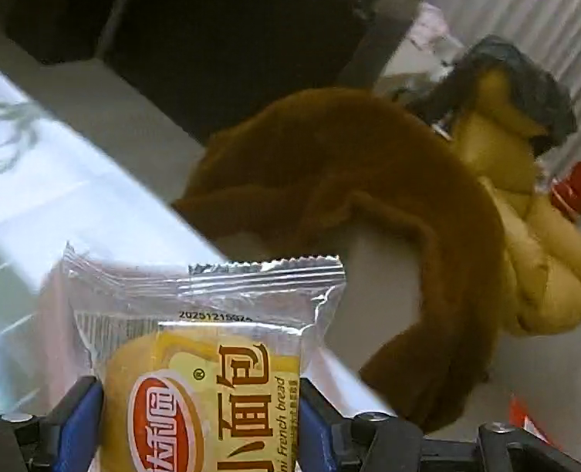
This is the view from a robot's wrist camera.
[INFO] the surface at (99, 255) z-depth: 47 cm.
[INFO] camera range to the bread pack at (200, 399): 12 cm.
[INFO] the surface at (99, 73) distance from lens: 239 cm.
[INFO] estimated depth of the surface at (543, 261): 181 cm.
